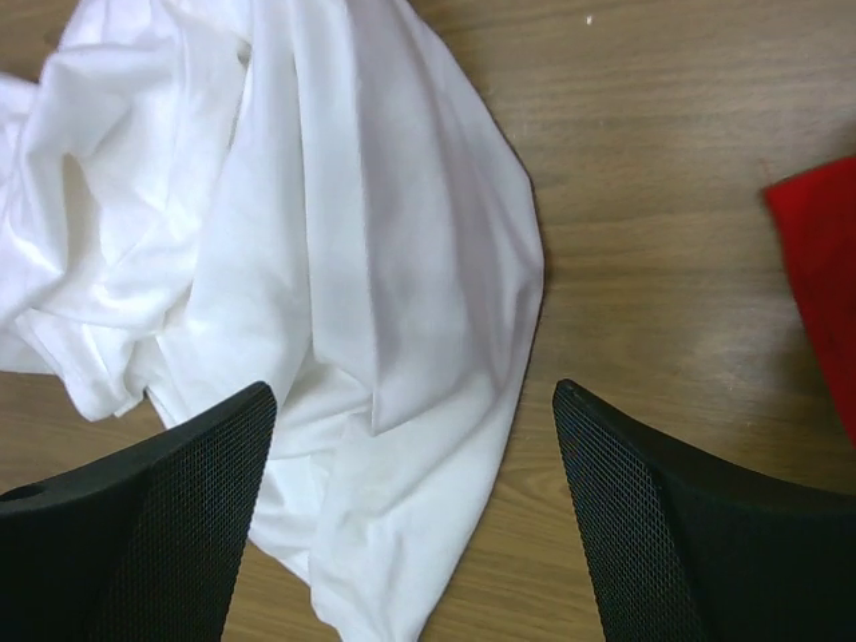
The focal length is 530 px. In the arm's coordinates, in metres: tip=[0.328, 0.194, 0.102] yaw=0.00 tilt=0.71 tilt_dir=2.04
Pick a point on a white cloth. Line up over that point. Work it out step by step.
White cloth: pixel (274, 193)
Going straight down, the gripper lands at: (464, 344)
Error right in the picture ≈ -0.062 m
Error up in the picture ≈ 0.055 m
Picture right, in the arm's axes = (cos(yaw), sin(yaw)) = (cos(0.00), sin(0.00)) = (1.000, 0.000)
Picture up, in the arm's axes = (-sin(yaw), cos(yaw)) = (0.000, 1.000)
Move = error right * picture right + error up * picture up = -0.062 * (1.000, 0.000) + 0.055 * (0.000, 1.000) = (-0.062, 0.055) m
New position = tip + move = (0.328, 0.194) + (-0.062, 0.055) = (0.266, 0.249) m
Length of the move = sqrt((-0.062)^2 + 0.055^2) = 0.083 m
Lined up before moving (within 0.02 m)? 0.083 >= 0.02, so no
